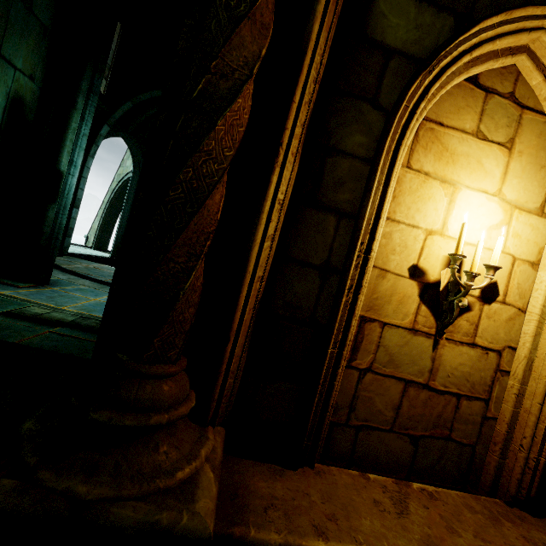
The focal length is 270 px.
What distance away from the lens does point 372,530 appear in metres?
1.72

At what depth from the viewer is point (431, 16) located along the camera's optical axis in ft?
6.89

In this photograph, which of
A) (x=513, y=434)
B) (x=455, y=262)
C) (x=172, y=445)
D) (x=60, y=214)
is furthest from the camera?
(x=60, y=214)

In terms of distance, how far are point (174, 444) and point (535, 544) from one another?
2681 millimetres

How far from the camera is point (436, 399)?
245 centimetres

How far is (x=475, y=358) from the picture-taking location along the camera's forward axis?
2.48 meters

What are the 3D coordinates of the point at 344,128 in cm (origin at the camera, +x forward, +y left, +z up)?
(207, -54, 110)

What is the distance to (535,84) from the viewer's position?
240 centimetres

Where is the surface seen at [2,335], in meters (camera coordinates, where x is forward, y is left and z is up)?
(3.26, 3.23, -0.75)

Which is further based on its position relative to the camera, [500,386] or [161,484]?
[500,386]

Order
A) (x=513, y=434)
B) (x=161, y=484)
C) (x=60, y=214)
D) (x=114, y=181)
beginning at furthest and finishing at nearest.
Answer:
1. (x=114, y=181)
2. (x=60, y=214)
3. (x=513, y=434)
4. (x=161, y=484)

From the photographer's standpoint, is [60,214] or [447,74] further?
[60,214]

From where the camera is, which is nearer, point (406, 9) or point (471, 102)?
point (406, 9)

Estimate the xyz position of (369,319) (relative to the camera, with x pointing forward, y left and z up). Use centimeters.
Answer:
(236, -84, -40)

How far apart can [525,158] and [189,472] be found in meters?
3.58

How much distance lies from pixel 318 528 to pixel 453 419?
1623 mm

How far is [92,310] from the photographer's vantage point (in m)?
5.01

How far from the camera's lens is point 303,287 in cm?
208

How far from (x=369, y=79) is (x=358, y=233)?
117cm

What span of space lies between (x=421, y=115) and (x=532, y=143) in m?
1.14

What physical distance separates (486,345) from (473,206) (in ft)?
4.12

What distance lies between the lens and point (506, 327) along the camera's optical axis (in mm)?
2492

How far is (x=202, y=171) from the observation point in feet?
5.18
